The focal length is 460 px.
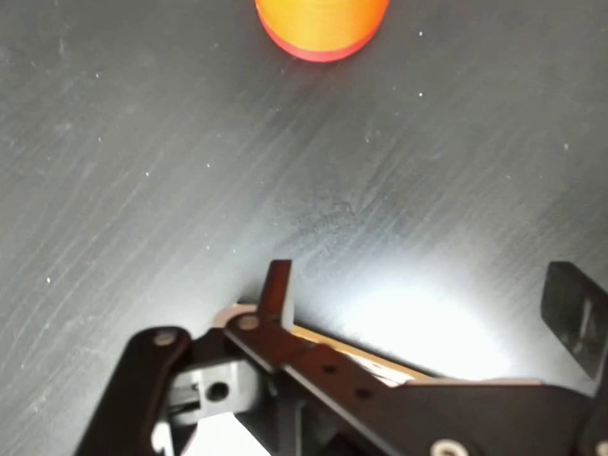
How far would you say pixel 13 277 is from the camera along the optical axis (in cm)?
28.5

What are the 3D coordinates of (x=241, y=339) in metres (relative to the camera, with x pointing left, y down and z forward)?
(0.014, 0.026, 0.109)

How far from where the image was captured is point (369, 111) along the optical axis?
27.7cm

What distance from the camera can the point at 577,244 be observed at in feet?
0.917

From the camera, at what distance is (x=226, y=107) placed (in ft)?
0.911

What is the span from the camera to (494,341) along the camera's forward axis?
28.4 centimetres

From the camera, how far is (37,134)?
28.0cm

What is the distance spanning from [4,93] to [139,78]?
78 millimetres

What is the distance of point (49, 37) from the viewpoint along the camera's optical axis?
0.909ft

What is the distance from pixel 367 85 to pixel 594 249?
17.3 cm

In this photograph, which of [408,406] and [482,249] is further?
[482,249]

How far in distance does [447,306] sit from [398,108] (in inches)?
4.90

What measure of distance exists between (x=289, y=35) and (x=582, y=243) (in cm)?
21.5

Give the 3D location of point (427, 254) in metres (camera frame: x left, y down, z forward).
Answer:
(-0.076, 0.017, 0.281)

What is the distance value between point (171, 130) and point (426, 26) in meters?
0.164

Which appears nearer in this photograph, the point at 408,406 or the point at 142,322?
the point at 408,406

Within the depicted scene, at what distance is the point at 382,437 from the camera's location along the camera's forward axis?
71 millimetres

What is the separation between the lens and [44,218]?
283 mm

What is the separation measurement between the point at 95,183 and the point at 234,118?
0.090 meters

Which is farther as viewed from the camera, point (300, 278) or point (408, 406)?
point (300, 278)

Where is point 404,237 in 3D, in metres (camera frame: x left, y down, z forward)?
(-0.061, 0.006, 0.281)
